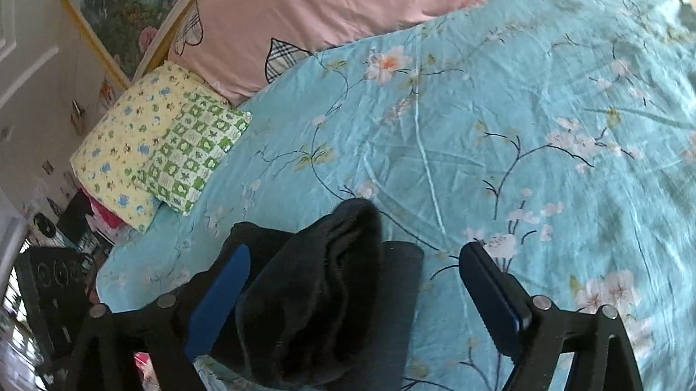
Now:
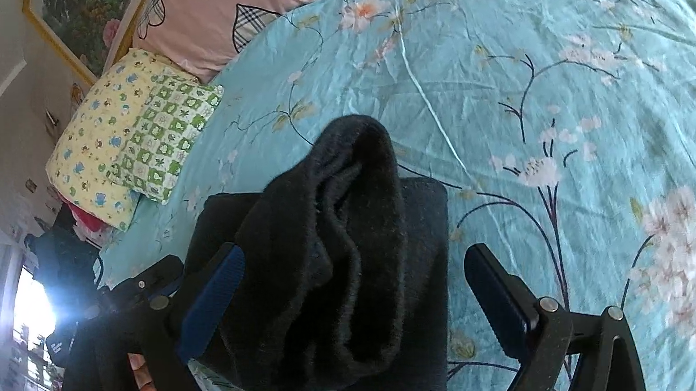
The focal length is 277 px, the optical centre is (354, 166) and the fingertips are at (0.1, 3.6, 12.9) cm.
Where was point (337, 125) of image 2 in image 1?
[344, 206]
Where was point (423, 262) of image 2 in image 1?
[395, 304]
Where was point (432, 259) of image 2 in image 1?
[402, 303]
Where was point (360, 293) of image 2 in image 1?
[345, 319]
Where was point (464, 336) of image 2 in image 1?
[420, 361]
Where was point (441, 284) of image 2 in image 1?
[408, 321]
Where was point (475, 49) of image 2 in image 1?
[475, 124]
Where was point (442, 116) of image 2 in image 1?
[436, 185]
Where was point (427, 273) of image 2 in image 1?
[397, 312]
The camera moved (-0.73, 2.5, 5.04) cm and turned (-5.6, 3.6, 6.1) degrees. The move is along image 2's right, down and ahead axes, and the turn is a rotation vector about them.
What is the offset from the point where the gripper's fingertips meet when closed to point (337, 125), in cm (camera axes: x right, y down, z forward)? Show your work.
In image 1: (344, 206)
Lens distortion: small
Corrected for the turn = (344, 206) rotated by (5.6, -3.6, -6.1) degrees = (330, 181)
Parallax in y = 181 - 125 = 56 px
Pixels from centre = 181 - 166 = 15 px
Depth = (focal length * move down - pixels from centre * move ahead) / parallax = (277 * 2.5 - 15 * 5.04) / 56 = (692.5 - 75.6) / 56 = 616.9 / 56 = 11.0 cm
Right of the camera = (x - centre x) * depth / focal length = (337 - 354) * 11.0 / 277 = -0.7 cm
Down from the camera = (y - centre y) * depth / focal length = (125 - 166) * 11.0 / 277 = -1.6 cm
Offset = (right, down, depth) - fingertips = (-0.7, -1.6, 11.0) - (0.1, 3.6, 12.9) = (-0.8, -5.2, -1.9) cm
Between the fingers? no
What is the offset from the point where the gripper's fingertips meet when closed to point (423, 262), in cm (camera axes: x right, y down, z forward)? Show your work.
In image 1: (395, 304)
Lens distortion: too large to triangulate
Depth ≈ 11.4 cm
Right of the camera ≈ 3.0 cm
Down from the camera ≈ 4.2 cm
Offset = (right, down, depth) - fingertips = (3.0, 4.2, 11.4) - (0.1, 3.6, 12.9) = (2.9, 0.6, -1.5) cm
Between the fingers? maybe
